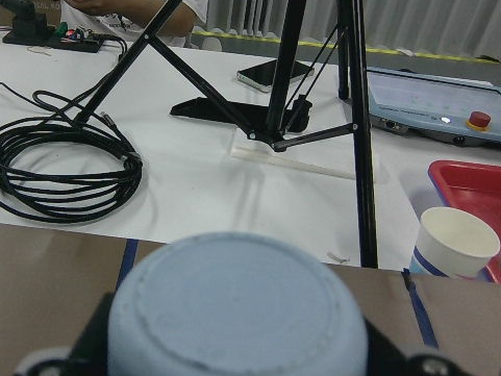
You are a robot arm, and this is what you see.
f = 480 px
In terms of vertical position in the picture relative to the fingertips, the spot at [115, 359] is further down.
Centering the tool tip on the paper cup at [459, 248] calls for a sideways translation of 25 cm to the right.
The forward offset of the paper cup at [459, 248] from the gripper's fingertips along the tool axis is 29 cm.
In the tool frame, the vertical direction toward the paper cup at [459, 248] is down.
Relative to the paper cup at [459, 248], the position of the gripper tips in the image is lower.
